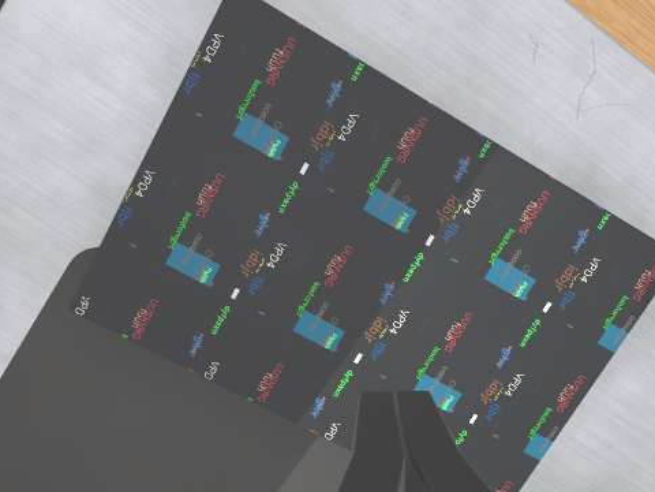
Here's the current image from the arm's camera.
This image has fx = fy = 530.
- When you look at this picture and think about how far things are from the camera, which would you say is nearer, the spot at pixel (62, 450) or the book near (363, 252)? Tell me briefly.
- Should be the book near (363, 252).
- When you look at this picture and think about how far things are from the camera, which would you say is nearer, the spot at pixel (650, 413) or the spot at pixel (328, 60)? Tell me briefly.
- Should be the spot at pixel (328, 60).
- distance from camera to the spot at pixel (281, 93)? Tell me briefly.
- That's 20.6 centimeters.
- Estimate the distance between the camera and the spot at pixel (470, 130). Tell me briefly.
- I'd estimate 20.9 centimeters.
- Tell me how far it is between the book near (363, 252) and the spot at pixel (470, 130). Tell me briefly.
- My estimate is 6.4 centimeters.
